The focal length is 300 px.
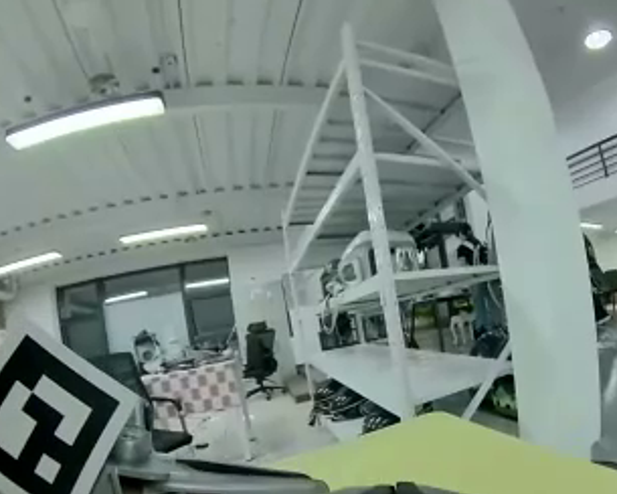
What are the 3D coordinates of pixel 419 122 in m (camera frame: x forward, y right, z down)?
(1.535, 0.536, -0.666)

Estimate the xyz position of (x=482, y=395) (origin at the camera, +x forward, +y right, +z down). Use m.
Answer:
(0.836, 0.580, 0.490)

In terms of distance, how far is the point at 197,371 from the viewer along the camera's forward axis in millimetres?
2112

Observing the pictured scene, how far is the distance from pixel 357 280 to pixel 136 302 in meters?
5.354

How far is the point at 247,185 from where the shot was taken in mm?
4333

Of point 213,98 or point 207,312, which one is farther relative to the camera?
point 207,312

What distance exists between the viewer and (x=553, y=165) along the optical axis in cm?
85.1

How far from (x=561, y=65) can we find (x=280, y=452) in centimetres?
709.8

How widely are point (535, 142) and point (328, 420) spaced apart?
2162mm

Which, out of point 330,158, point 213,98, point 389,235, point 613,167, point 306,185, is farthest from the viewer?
point 613,167

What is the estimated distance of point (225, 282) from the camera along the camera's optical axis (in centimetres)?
552.2

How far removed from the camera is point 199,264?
18.233 feet

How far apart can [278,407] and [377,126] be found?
3.264 m

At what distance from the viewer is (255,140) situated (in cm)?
337.4

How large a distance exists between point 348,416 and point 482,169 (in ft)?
5.874

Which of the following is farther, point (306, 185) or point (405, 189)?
point (306, 185)

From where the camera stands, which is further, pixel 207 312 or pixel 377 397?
pixel 207 312

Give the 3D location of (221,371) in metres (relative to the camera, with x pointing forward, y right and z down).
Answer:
(2.131, -0.660, 0.856)

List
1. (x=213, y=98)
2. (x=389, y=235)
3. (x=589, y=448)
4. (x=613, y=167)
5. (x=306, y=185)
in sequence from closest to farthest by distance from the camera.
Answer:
(x=589, y=448)
(x=389, y=235)
(x=306, y=185)
(x=213, y=98)
(x=613, y=167)

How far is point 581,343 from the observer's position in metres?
0.699

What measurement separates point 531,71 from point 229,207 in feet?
13.836

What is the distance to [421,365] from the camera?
1326mm

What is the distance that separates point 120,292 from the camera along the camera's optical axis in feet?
17.839
